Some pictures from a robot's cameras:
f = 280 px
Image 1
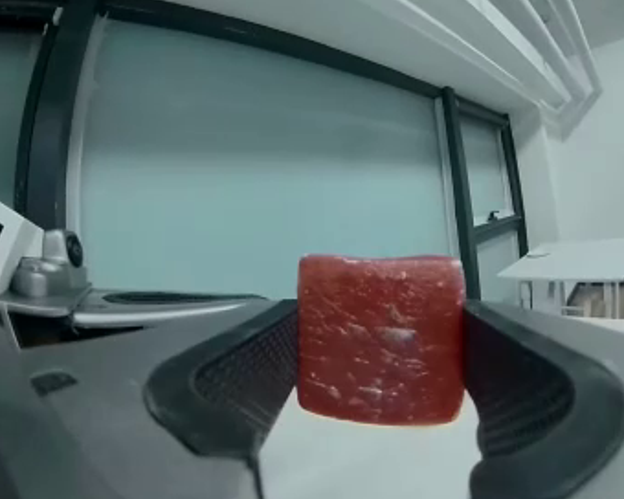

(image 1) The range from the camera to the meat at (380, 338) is 111 mm.
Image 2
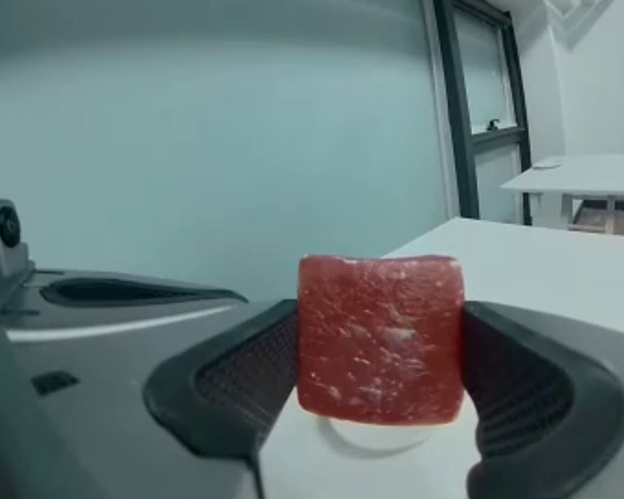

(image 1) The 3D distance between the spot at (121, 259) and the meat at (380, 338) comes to 838 mm.
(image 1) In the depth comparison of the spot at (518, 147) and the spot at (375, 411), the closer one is the spot at (375, 411).
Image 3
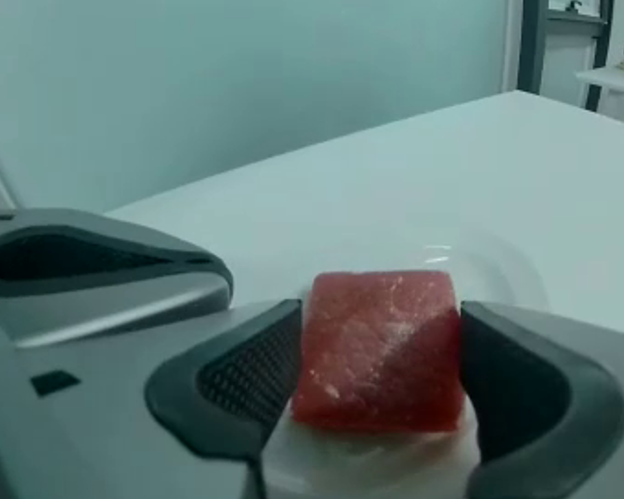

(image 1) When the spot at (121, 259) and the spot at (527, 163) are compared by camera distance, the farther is the spot at (527, 163).
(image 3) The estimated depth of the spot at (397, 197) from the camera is 222 mm.
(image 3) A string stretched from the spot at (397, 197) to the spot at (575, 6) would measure 1575 mm.
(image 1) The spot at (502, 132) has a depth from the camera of 1735 mm.
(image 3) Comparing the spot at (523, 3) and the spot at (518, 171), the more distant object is the spot at (523, 3).
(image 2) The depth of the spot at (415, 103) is 989 mm.
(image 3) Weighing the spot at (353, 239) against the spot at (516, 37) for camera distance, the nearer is the spot at (353, 239).
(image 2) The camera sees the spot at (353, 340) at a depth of 101 mm.
